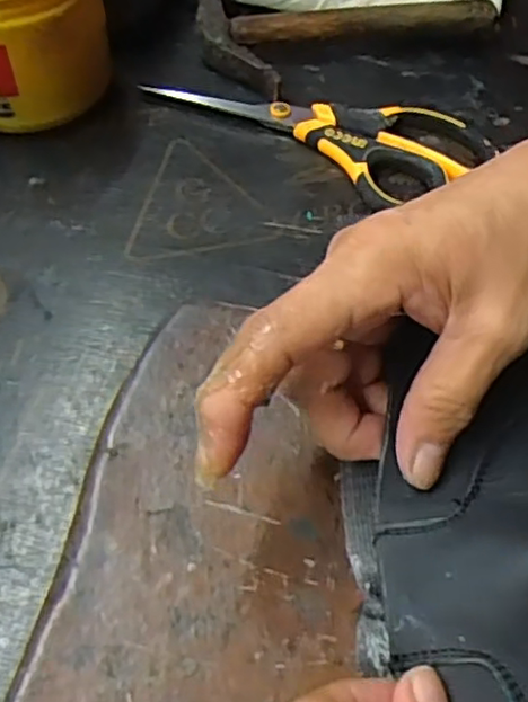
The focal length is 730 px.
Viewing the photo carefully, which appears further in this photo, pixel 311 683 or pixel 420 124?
pixel 420 124

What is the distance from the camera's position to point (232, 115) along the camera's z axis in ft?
1.351

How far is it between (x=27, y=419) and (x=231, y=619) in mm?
121

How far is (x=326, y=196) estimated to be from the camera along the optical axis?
15.05 inches

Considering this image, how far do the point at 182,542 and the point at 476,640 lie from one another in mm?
99

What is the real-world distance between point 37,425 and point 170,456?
0.212 feet

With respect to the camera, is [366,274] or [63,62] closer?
[366,274]

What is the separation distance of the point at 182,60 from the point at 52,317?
0.206 m

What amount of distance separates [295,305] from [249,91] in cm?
25.8

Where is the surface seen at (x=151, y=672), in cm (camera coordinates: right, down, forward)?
(-3.4, 9.7, 22.9)

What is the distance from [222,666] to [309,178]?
249 mm

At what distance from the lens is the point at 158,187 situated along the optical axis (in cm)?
38.0

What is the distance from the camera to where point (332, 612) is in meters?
0.240

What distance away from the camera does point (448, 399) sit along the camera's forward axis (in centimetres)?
23.2

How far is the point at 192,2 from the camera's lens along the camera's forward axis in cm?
46.1

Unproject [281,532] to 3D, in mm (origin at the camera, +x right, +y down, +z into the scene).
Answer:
(6, 62, 255)

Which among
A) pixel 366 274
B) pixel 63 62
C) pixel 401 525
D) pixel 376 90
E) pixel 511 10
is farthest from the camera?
pixel 511 10

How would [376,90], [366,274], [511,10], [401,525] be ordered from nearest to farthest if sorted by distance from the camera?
[366,274] < [401,525] < [376,90] < [511,10]

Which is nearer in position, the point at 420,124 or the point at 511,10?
the point at 420,124

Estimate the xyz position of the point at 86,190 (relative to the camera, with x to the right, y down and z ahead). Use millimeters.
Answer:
(-91, -83, 378)

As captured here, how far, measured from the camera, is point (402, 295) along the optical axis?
0.217 m

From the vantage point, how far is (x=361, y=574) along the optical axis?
24.2cm

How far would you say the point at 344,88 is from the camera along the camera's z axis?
43.7 cm
